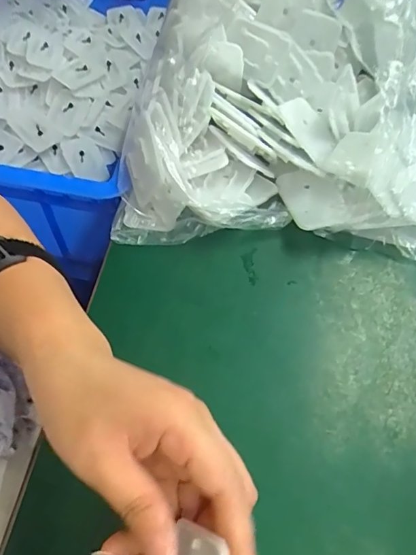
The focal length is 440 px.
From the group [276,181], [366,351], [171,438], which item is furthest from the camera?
[276,181]

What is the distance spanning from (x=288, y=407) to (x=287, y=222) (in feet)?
0.478

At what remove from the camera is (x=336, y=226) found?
0.340 metres

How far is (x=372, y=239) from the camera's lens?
35.0 cm

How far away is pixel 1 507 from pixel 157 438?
0.165 metres

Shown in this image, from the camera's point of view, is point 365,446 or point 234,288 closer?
point 365,446

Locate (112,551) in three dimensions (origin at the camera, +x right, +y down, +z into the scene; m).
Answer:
(-0.043, 0.125, 0.187)

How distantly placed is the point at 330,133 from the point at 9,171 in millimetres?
273

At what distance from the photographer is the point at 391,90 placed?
13.22 inches

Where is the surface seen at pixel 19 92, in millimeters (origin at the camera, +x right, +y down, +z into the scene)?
(-239, -232, 588)

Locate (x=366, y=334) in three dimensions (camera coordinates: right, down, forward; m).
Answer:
(0.113, 0.042, 0.312)

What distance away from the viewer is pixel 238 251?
355mm

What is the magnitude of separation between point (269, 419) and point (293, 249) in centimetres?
13.8

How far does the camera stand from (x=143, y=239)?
363 mm

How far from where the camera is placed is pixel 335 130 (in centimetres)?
38.7

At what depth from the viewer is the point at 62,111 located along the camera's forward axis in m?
0.585

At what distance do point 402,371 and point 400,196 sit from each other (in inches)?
5.05

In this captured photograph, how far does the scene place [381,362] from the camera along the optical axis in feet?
0.980

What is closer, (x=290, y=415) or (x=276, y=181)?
(x=290, y=415)

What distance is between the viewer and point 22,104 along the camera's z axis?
0.582 metres

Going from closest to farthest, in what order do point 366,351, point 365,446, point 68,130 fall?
point 365,446 → point 366,351 → point 68,130

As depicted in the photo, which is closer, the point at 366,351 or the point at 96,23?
the point at 366,351

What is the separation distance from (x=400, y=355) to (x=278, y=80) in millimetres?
262
